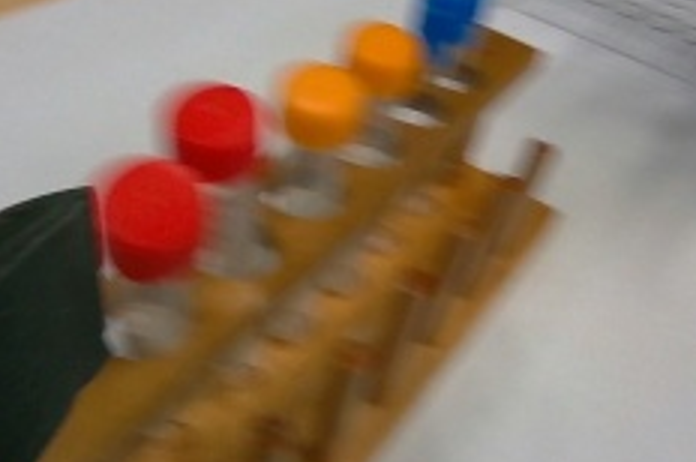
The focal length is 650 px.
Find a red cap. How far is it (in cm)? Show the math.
Position in the image: (151, 205)
Endpoints: (153, 160), (153, 280)
Size in pixels = 280 - 160 = 120 px
True size: about 2.3 cm
Depth = focal length * true size / size in pixels = 650 * 2.3 / 120 = 12.5 cm
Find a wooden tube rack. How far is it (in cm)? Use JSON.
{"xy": [214, 442], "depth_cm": 20.2}
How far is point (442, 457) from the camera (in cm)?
22.4
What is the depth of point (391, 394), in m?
0.220
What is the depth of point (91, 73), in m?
0.363
